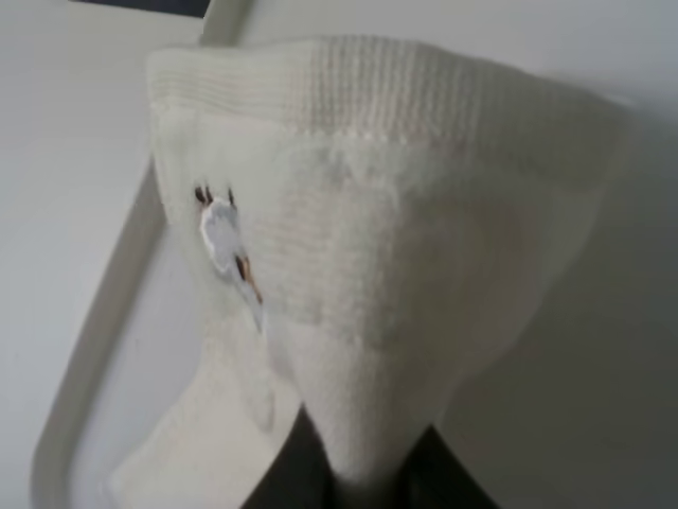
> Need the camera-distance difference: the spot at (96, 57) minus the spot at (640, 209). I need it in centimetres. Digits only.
11.8
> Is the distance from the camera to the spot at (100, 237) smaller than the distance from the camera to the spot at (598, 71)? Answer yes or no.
No.
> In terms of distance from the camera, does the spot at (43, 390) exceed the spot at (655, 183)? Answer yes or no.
Yes.
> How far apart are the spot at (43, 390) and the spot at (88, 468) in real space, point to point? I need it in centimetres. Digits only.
4.4
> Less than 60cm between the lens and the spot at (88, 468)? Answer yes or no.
Yes.
